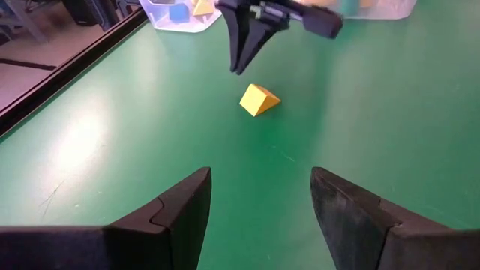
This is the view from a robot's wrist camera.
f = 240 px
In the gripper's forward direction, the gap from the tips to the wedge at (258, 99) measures 17.1cm.
